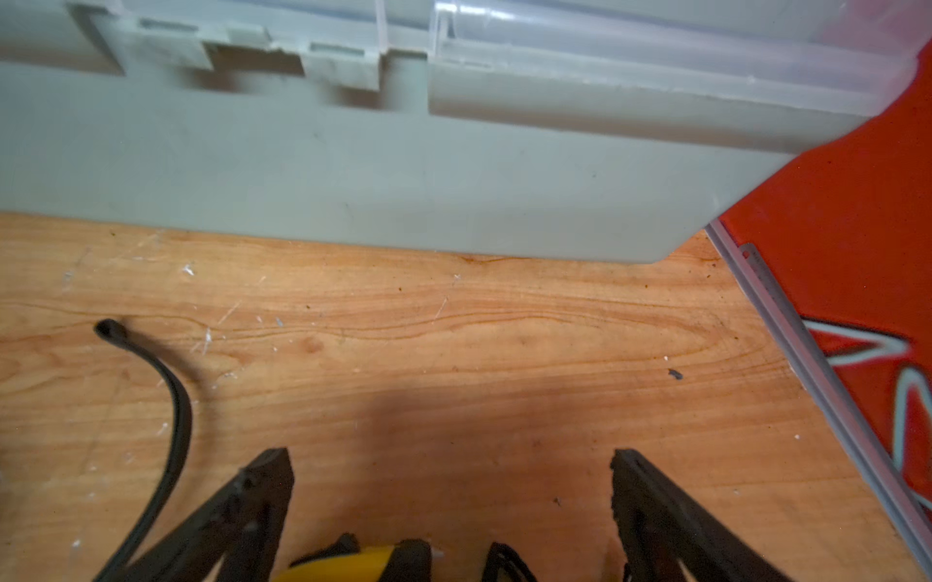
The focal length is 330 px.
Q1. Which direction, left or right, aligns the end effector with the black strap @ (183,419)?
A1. Left.

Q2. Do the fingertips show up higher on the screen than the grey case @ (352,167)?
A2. No.

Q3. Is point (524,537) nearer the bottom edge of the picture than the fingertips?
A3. Yes.

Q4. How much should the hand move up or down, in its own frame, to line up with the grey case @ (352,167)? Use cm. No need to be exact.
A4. Up by 7 cm.

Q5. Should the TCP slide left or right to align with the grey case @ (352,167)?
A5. Left.

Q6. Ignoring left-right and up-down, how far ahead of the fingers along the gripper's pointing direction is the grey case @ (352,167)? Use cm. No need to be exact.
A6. 7 cm.

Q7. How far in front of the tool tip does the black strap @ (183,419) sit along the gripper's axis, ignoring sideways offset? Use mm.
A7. 30 mm.

